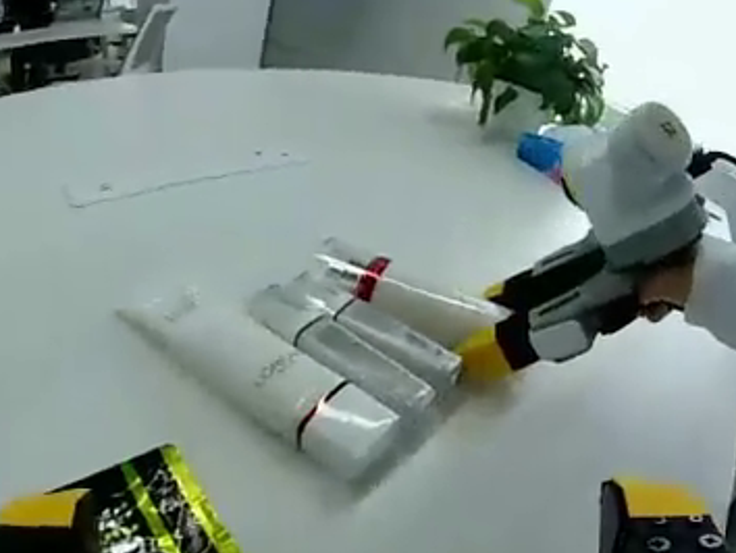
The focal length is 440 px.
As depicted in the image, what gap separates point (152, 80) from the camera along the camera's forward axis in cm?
78.9

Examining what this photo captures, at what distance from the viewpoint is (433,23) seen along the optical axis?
2.498 metres

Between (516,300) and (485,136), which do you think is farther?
(485,136)

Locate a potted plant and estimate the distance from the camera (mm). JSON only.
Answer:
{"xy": [531, 57], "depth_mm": 786}

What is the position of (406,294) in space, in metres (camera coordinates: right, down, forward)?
(0.025, 0.011, 0.288)

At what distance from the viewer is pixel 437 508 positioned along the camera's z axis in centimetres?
20.3

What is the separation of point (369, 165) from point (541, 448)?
0.426 m

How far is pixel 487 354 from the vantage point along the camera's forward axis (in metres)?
0.255

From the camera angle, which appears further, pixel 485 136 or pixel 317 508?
pixel 485 136

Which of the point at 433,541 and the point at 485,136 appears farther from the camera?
the point at 485,136

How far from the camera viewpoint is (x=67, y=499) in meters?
0.080

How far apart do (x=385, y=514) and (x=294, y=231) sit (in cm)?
26.3

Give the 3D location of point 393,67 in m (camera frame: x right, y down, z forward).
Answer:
(0.188, -1.437, 2.798)

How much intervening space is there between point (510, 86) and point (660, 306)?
763 mm

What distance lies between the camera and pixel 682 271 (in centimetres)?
19.9

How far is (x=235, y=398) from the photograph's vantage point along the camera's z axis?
0.223 metres

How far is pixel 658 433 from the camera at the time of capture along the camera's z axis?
277 mm

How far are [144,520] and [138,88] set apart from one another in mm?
811
